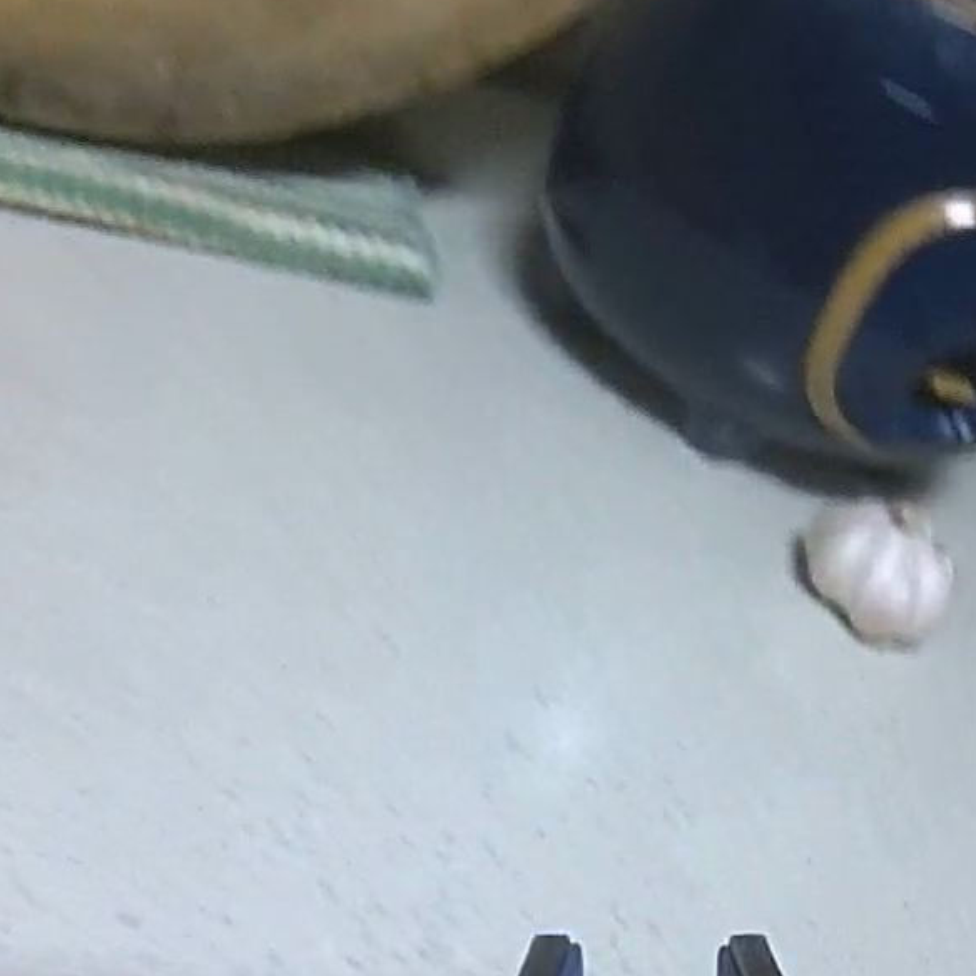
What's the distance to the garlic bulb from the camera position? A rough figure will do.
I'd estimate 40 centimetres.

Could you tell me the width of the garlic bulb? A rough figure will do.
Maybe 5 centimetres.

What's the depth to the blue pot? A rough figure will do.
It's about 37 centimetres away.

